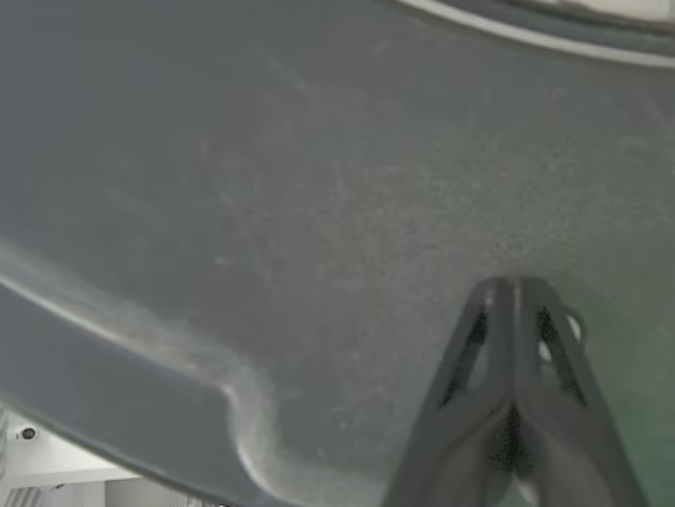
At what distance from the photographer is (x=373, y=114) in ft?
0.35

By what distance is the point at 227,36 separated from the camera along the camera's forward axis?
0.364ft

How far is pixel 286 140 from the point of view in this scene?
108 millimetres

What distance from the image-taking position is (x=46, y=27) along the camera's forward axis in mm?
116

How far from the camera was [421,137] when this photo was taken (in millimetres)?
108

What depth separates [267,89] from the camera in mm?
109

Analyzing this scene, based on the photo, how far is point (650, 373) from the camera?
4.11 inches

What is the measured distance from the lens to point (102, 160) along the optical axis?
0.11 m

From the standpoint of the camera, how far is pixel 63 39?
0.12 meters
